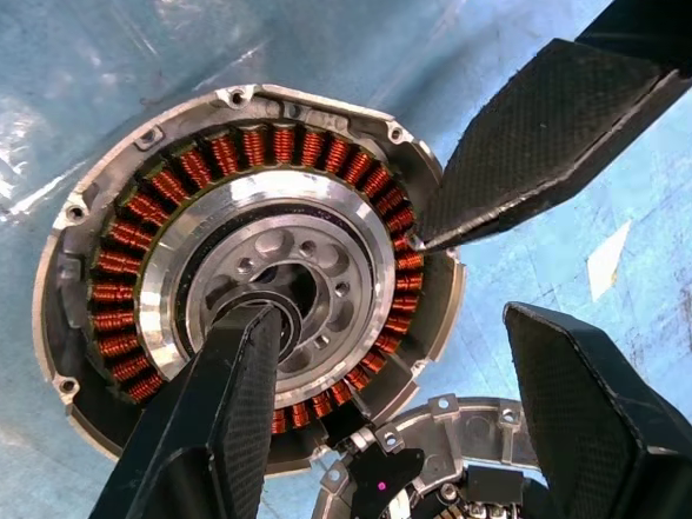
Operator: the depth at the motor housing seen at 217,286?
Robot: roughly 9.4 centimeters
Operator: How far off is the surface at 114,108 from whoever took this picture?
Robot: roughly 10.0 centimeters
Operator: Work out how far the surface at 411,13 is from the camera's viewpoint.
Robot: roughly 12.0 centimeters
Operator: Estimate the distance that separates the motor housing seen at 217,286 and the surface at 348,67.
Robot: roughly 6.5 centimeters
